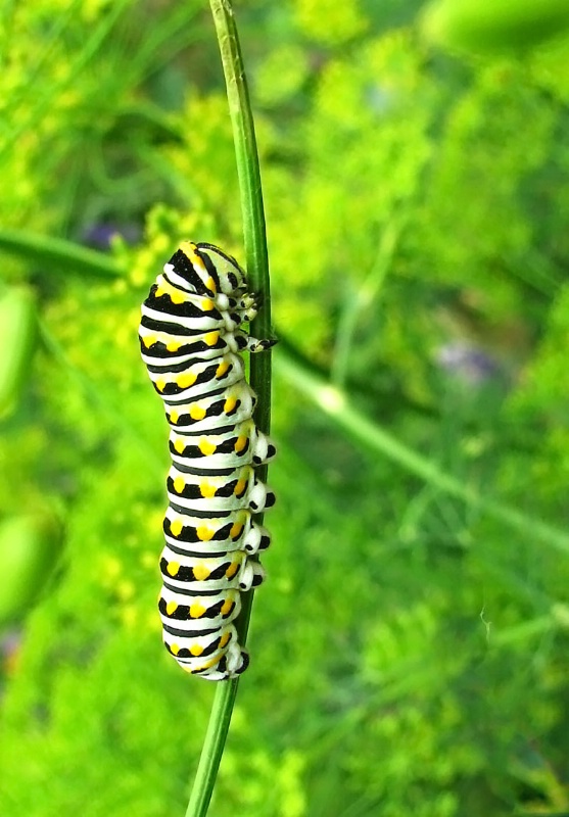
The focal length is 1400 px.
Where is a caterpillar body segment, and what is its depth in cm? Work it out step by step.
Pixel: (206, 455)
Edge pixels: (200, 244), (212, 679)
Size in the image = √((212 - 200)² + (679 - 244)²) = 435 px
Physical size ≈ 4.2 cm
Depth = focal length · physical size / size in the image = 1400 · 4.2 / 435 = 13.5 cm
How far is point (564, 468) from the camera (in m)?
0.181
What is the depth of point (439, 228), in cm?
18.9
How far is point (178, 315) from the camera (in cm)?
13.3
